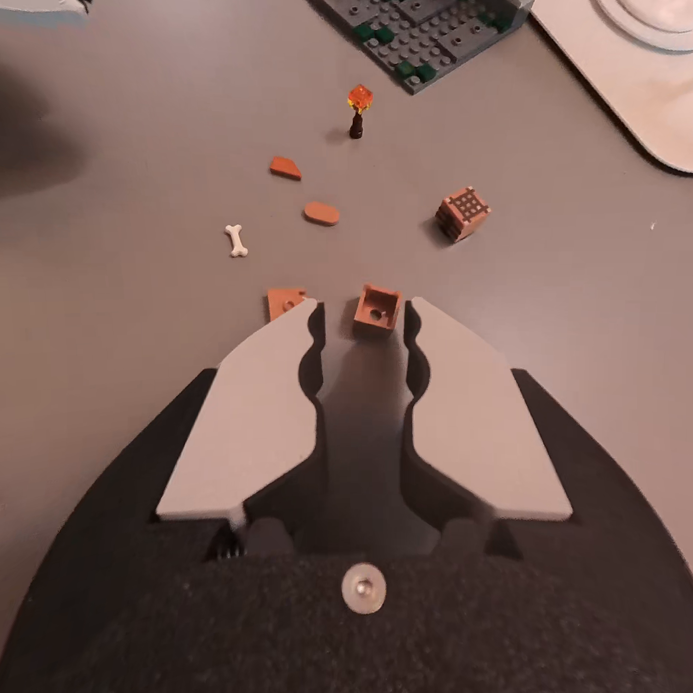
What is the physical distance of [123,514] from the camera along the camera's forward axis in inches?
2.58

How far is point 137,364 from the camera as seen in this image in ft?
0.478

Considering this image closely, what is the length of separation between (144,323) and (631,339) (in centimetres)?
21.0

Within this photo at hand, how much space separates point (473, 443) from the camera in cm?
7.4

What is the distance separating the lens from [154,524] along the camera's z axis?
0.064 meters

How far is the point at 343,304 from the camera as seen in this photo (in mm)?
158

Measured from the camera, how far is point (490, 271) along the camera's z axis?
0.166 metres

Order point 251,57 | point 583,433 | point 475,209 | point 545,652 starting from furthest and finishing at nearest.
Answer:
point 251,57
point 475,209
point 583,433
point 545,652

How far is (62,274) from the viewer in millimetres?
152

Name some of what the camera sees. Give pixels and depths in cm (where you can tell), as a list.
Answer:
- grey table [591,364]: 15.8 cm
- brown grid-topped cube [463,213]: 15.4 cm
- upright torch [358,110]: 16.4 cm
- white bone [237,241]: 15.8 cm
- small brown open-topped box [375,311]: 15.2 cm
- brown square plate [282,301]

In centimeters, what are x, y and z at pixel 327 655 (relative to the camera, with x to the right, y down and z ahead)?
(-0.2, 3.6, 4.6)

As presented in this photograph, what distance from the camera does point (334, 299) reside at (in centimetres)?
15.8

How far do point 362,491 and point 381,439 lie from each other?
2.0cm

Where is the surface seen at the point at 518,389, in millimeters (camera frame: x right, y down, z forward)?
(41, 10, 86)

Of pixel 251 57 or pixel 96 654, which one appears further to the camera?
pixel 251 57

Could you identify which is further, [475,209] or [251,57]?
[251,57]

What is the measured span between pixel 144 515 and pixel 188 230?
128mm

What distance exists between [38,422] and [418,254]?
0.523 ft
